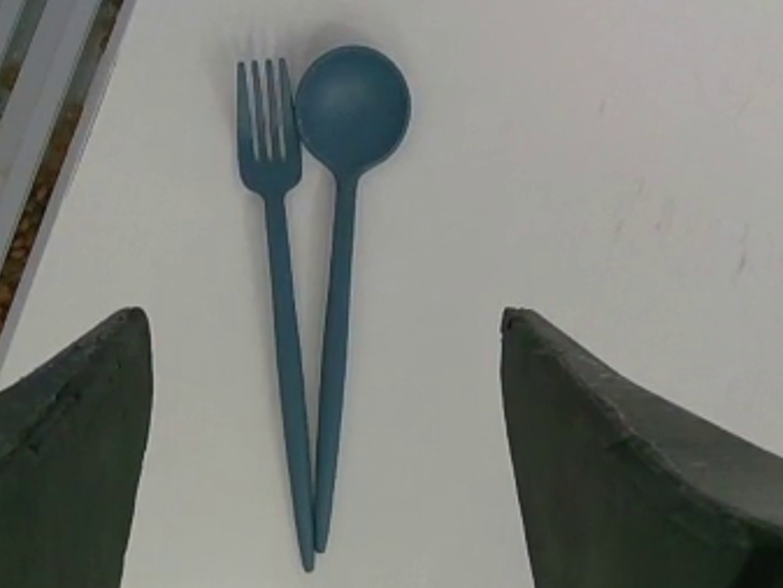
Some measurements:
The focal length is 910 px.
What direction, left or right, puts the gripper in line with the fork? left
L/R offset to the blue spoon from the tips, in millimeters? 9 to the right
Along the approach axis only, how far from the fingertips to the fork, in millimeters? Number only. 145
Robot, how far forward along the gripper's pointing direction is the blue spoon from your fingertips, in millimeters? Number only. 159
